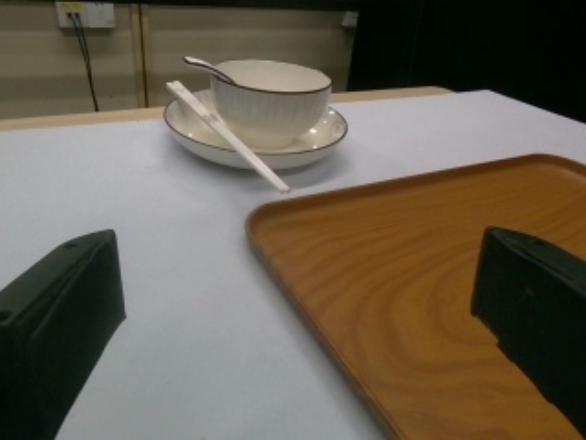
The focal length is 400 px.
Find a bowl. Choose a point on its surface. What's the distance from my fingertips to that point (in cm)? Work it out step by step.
Where the fingertips would meet: pixel (294, 242), depth ≈ 11.2 cm
Bowl: pixel (273, 105), depth ≈ 33.2 cm
Forward = object depth - fingertip depth = 33.2 - 11.2 = 22.0 cm
Right of the fingertips ≈ 0.4 cm
Down from the fingertips ≈ -10.2 cm
Total distance = √(forward² + right² + down²) = √(22.0² + 0.4² + (-10.2)²) = 24.3 cm
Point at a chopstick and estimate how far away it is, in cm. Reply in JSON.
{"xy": [211, 118], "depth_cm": 36.5}
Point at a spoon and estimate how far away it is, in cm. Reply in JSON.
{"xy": [196, 63], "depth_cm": 33.0}
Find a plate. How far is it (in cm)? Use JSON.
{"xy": [332, 132], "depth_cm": 39.5}
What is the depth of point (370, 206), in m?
0.321
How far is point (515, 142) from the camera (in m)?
0.501
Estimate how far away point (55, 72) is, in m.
1.318
